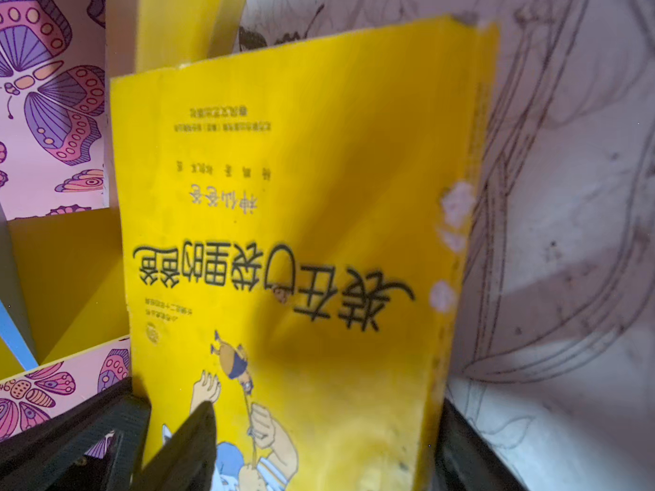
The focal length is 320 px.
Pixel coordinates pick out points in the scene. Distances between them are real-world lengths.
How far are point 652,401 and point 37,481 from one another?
0.214 m

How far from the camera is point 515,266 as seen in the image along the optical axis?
0.088 metres

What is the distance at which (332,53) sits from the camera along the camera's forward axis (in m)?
0.073

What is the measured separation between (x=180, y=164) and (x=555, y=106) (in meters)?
0.109

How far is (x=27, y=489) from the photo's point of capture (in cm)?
13.3

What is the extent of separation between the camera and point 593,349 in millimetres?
79

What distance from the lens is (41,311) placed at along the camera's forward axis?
15.80 inches

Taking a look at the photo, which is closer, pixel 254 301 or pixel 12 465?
pixel 254 301

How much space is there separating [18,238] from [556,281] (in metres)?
0.589

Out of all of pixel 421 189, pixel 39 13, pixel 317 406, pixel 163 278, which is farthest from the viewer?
pixel 39 13

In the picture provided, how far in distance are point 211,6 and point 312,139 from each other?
0.124 meters

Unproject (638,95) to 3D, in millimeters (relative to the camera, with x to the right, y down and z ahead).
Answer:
(62, -28, 64)

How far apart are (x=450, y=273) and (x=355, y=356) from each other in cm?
3.2

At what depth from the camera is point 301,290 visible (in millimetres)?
89

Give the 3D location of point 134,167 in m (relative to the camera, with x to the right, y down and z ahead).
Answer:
(-0.075, -0.029, 0.123)

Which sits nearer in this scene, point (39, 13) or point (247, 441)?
point (247, 441)

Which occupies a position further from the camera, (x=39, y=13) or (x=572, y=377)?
(x=39, y=13)

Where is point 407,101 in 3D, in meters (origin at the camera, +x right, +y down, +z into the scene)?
(0.017, -0.028, 0.066)

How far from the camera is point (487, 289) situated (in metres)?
0.095

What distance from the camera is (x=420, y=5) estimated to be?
92mm

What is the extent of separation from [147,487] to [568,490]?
10.7 cm

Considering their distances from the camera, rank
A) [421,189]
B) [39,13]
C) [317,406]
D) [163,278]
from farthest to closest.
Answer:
[39,13]
[163,278]
[317,406]
[421,189]

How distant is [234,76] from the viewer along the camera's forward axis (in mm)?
90
